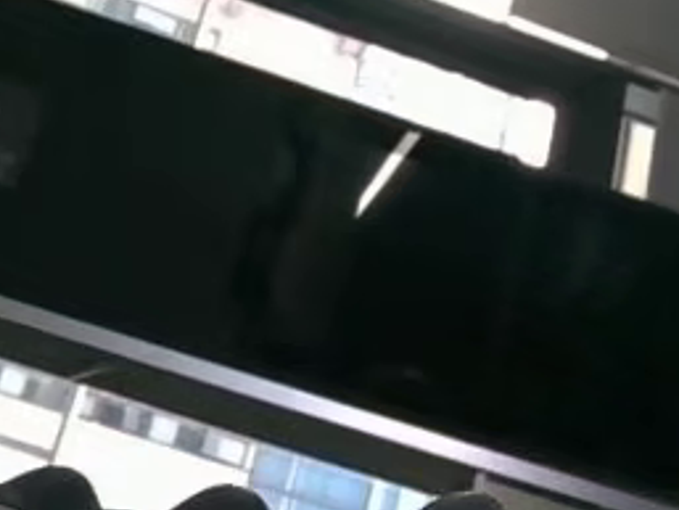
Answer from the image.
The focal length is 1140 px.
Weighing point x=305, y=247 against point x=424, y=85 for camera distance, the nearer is point x=305, y=247.
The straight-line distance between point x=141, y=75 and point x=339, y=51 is 264.4 cm.
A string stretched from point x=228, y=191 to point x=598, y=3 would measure 307.7 cm.
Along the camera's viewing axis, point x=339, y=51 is 310.8 cm out.
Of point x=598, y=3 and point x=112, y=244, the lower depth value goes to point x=112, y=244.
